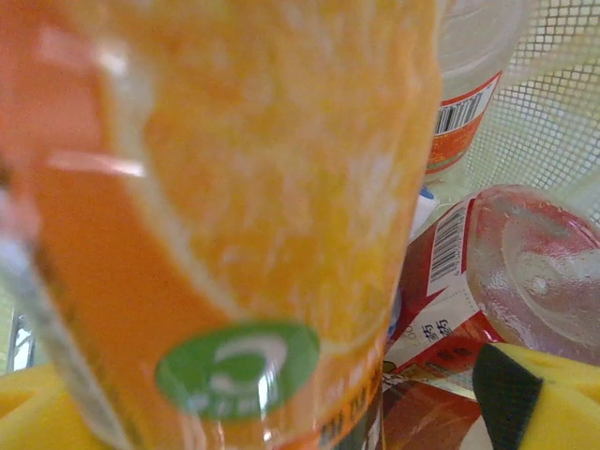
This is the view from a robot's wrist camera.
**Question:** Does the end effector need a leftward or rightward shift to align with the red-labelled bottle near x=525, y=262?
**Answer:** Right.

